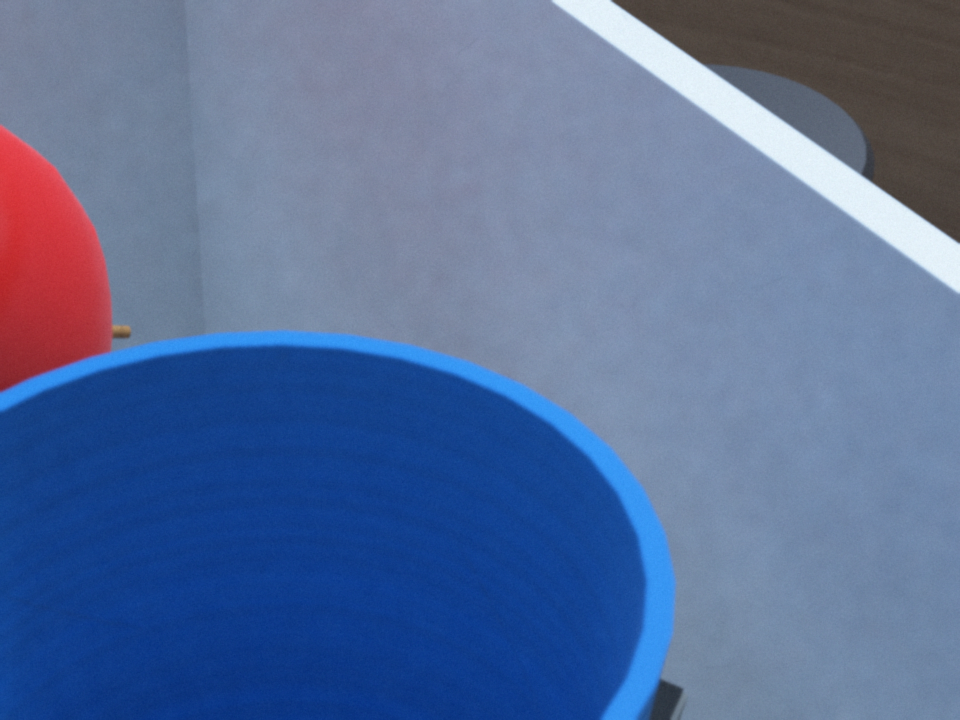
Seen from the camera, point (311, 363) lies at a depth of 26.8 centimeters.
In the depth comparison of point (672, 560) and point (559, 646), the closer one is point (559, 646).
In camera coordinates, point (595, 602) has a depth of 25.1 centimeters.
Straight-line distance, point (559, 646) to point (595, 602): 1.2 centimeters.
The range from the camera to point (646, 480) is 39.6 centimeters.
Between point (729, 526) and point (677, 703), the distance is 4.0 centimeters.
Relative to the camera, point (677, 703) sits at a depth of 35.0 centimeters.
